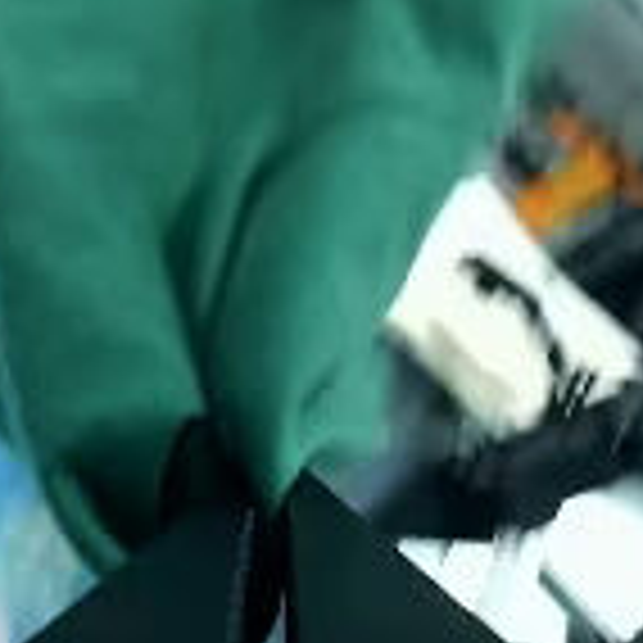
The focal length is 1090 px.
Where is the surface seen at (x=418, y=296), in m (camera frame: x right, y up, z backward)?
(0.077, 0.020, -0.870)

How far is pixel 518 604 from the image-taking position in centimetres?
85.7

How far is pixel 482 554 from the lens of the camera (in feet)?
2.888

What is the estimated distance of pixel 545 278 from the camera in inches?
39.93

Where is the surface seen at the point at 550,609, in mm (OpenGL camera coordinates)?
(185, -234, -890)

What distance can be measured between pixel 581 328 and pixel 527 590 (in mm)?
262

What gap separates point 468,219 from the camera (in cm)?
93.6

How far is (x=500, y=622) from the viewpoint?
837 mm

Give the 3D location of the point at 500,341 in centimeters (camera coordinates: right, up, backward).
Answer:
(14.6, -1.7, -89.7)

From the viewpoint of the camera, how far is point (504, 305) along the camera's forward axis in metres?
0.920

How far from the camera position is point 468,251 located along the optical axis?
914 millimetres

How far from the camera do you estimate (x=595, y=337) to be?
1.019 meters

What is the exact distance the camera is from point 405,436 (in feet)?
2.904

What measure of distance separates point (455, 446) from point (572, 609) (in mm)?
167
